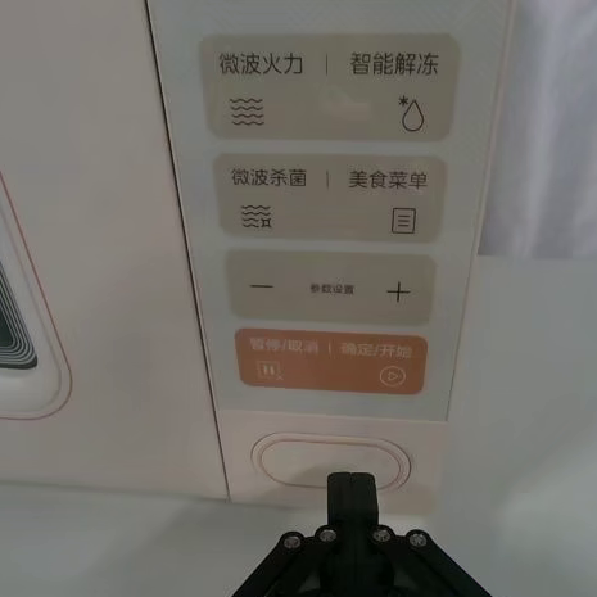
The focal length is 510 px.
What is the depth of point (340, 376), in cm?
16.1
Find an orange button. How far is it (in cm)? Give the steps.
Location: (329, 361)
Endpoints: (237, 357), (425, 366)
Apparent span = sqrt((425 - 237)^2 + (366 - 357)^2) = 188 px
Real span ≈ 5.9 cm
Distance from the camera = focal length * real span / apparent span = 510 * 5.9 / 188 = 16.0 cm
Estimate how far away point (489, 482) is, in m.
0.23
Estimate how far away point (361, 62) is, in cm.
11.2
